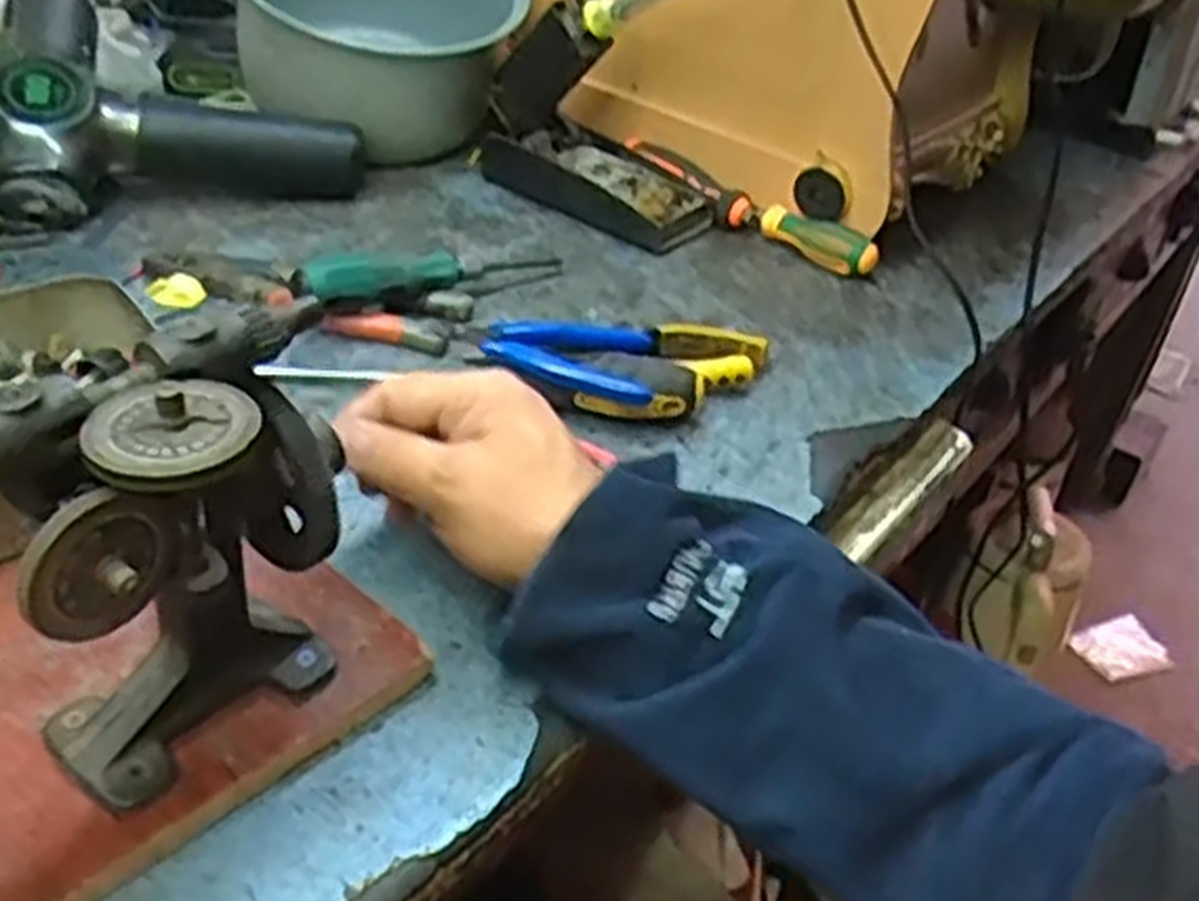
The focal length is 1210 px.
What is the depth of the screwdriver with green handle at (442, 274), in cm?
71.4
